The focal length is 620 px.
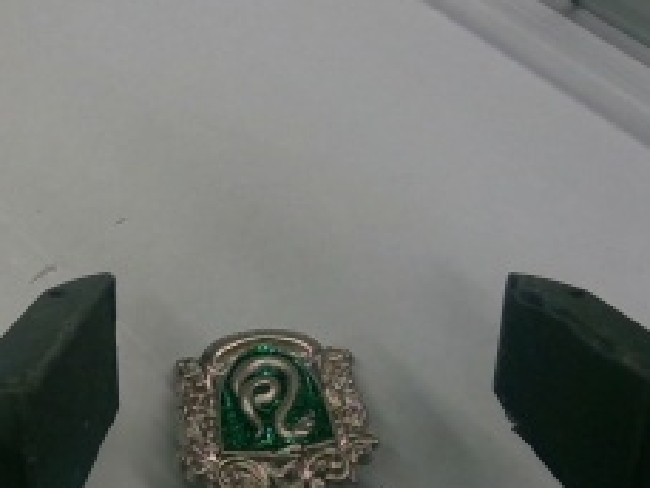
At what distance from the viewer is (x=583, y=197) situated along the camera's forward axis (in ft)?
0.494

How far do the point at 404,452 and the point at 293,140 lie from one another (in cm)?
7.4

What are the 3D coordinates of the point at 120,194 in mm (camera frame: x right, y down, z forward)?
(-45, -11, 133)

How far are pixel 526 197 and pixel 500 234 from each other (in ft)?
0.041

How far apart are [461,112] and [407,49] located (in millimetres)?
23

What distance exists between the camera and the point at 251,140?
0.145 metres

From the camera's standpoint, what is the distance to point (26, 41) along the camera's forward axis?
0.151 metres

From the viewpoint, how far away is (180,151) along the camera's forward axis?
0.141 metres

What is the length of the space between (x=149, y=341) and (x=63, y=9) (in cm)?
9.6

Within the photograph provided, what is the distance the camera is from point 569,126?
6.33 inches

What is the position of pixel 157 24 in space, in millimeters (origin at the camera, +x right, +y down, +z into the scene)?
(-44, -57, 159)

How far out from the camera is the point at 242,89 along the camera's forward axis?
0.152 m

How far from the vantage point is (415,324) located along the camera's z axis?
0.128 meters

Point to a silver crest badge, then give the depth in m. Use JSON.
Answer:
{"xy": [271, 424], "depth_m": 0.106}

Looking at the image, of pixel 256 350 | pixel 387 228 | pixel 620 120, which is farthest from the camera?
pixel 620 120

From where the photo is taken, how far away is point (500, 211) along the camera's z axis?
145 millimetres

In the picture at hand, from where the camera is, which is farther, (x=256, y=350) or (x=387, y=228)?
(x=387, y=228)
